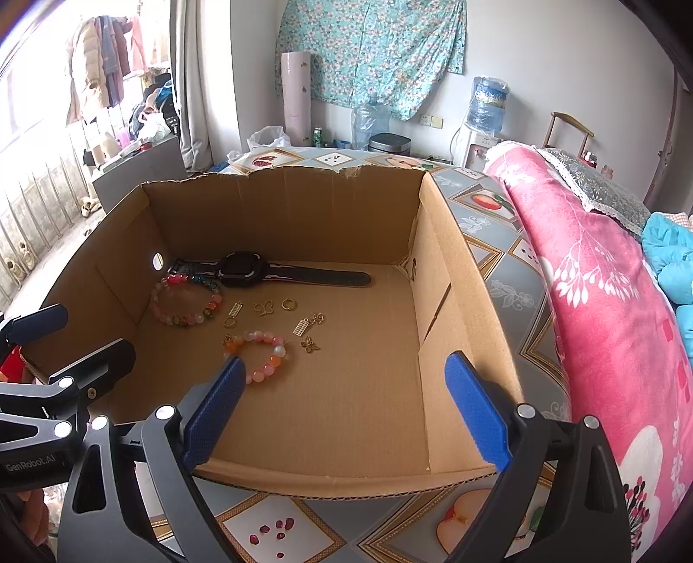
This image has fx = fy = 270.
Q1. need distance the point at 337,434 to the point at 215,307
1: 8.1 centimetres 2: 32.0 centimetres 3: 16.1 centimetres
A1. 3

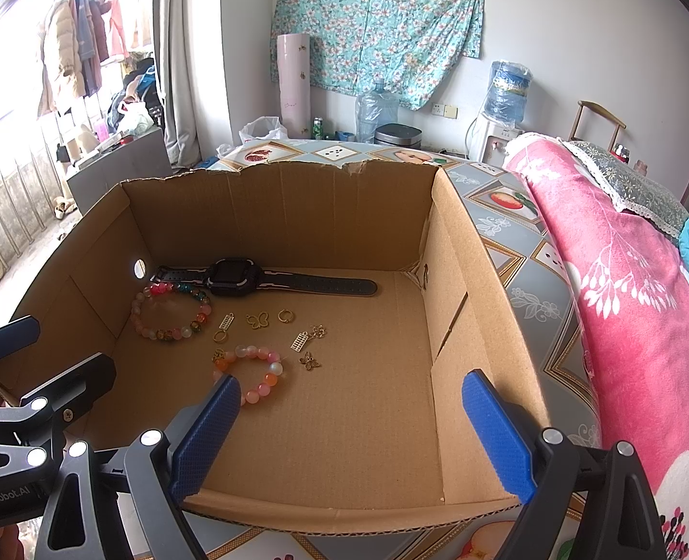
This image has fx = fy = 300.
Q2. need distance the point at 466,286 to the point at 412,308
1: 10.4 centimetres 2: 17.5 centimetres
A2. 1

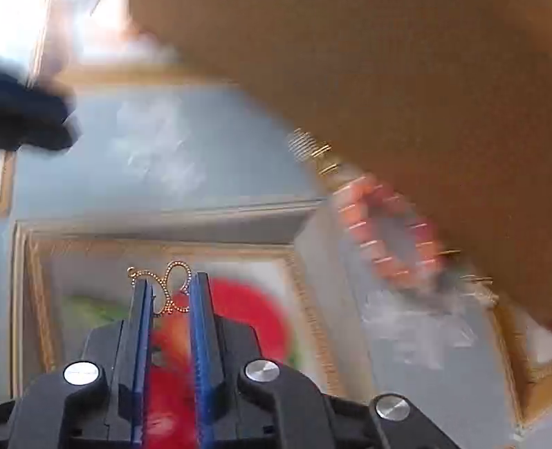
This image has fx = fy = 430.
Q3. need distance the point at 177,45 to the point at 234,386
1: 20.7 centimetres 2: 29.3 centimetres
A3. 1

